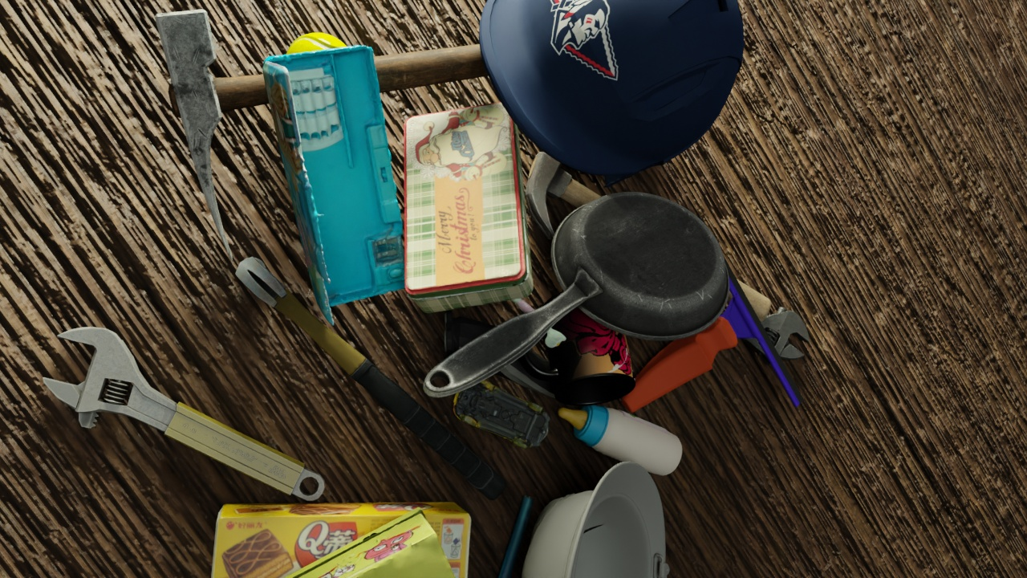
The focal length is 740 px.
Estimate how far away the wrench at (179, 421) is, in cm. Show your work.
Opposite edges: (68, 329), (315, 500)
True size across the line of sight ≈ 27.7 cm
Apparent size = √((315 − 68)² + (500 − 329)²) = 300 px
Depth = focal length × true size ÷ apparent size = 740 × 27.7 ÷ 300 = 68.3 cm
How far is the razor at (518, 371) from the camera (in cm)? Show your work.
Opposite edges: (445, 329), (556, 377)
True size across the line of sight ≈ 12.7 cm
Apparent size = √((556 − 445)² + (377 − 329)²) = 121 px
Depth = focal length × true size ÷ apparent size = 740 × 12.7 ÷ 121 = 77.7 cm
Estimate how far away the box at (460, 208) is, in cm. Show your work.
Opposite edges: (451, 110), (472, 306)
True size across the line of sight ≈ 18.9 cm
Apparent size = √((472 − 451)² + (306 − 110)²) = 197 px
Depth = focal length × true size ÷ apparent size = 740 × 18.9 ÷ 197 = 71.0 cm
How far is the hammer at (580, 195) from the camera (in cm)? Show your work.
Opposite edges: (529, 170), (760, 319)
True size across the line of sight ≈ 31.5 cm
Apparent size = √((760 − 529)² + (319 − 170)²) = 275 px
Depth = focal length × true size ÷ apparent size = 740 × 31.5 ÷ 275 = 84.8 cm
